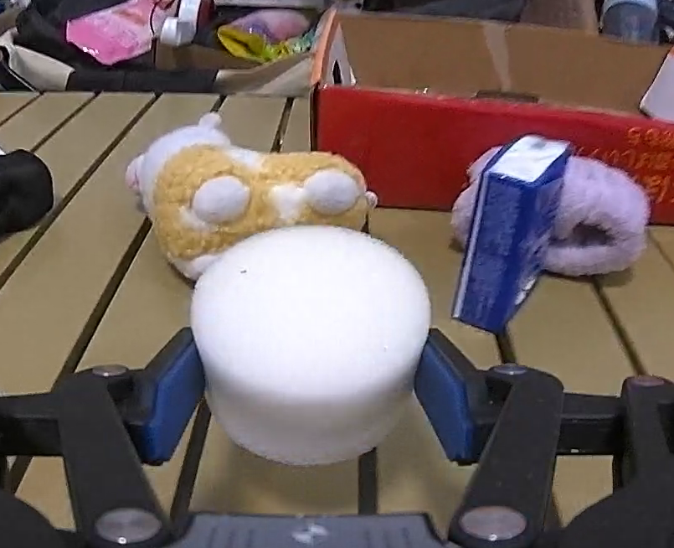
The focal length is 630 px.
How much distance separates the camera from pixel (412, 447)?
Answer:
around 21.8 cm
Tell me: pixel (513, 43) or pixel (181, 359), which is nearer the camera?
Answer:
pixel (181, 359)
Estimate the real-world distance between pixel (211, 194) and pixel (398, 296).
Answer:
around 14.2 cm
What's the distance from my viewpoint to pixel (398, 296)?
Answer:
around 14.2 cm
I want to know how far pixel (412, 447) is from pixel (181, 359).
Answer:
around 11.6 cm
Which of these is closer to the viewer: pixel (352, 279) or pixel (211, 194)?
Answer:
pixel (352, 279)
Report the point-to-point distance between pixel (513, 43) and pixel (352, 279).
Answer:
around 45.8 cm
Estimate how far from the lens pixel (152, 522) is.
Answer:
around 6.5 cm
